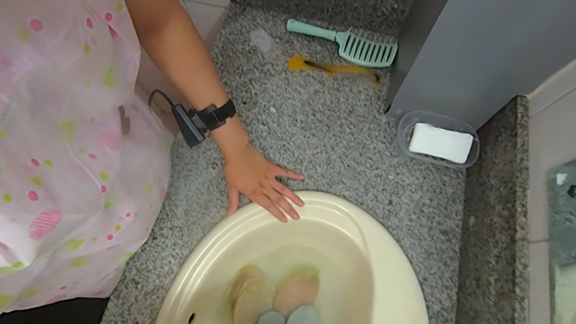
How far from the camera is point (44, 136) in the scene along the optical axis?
253 millimetres

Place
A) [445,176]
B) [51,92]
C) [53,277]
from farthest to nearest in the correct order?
1. [445,176]
2. [53,277]
3. [51,92]

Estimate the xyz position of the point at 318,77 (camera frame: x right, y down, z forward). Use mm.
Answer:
(70, -186, 660)

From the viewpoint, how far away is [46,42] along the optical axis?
23.5cm

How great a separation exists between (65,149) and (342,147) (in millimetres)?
454

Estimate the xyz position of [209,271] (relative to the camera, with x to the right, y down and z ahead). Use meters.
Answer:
(-0.143, 0.202, 0.545)

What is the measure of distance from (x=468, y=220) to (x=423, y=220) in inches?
3.06

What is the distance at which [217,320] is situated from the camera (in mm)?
567

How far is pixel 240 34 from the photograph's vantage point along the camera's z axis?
0.700 m

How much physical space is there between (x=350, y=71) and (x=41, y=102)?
55.8 centimetres

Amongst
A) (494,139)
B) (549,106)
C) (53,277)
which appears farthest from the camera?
(494,139)

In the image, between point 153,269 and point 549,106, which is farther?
point 153,269

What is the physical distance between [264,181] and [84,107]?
30.8 centimetres

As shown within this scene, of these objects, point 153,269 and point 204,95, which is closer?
point 204,95

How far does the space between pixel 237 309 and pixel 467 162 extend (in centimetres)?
53.0

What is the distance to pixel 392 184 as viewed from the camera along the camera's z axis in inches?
22.74

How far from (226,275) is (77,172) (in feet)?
1.234

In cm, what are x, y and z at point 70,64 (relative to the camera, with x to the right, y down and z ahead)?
(-18.0, -8.1, 25.8)

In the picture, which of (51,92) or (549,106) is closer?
(51,92)

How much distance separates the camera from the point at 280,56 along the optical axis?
68.2 centimetres

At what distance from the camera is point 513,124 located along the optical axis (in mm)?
476

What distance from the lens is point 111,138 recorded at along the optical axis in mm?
332

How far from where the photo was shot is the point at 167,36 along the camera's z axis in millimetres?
395
